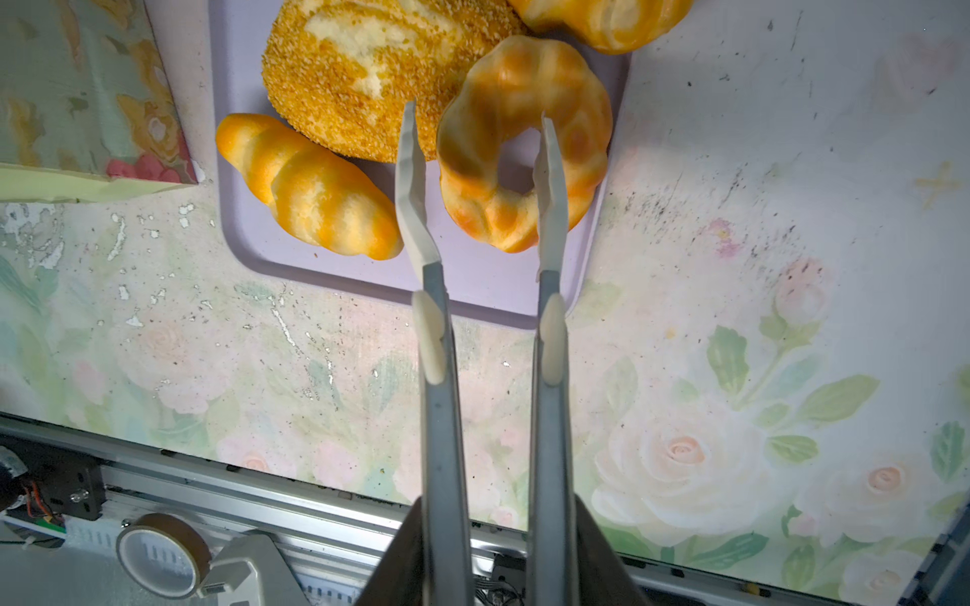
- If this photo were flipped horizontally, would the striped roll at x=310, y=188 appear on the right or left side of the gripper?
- Right
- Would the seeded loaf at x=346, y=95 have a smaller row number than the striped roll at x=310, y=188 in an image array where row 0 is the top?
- Yes
